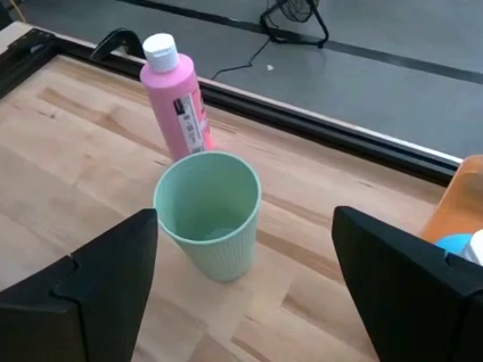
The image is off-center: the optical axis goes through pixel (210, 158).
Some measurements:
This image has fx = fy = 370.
[request] camera frame (x right, y down, z forward): where is the pink bottle relative to the fingertip point, in centimetres?
[reply] [-5.3, -9.1, 21.2]
[request] If the gripper had to move its fingertip point to the green cup, what x, y, z displacement in centimetres along the camera axes (x right, y down, z forward) would that be?
[reply] [-1.9, 0.8, 21.5]
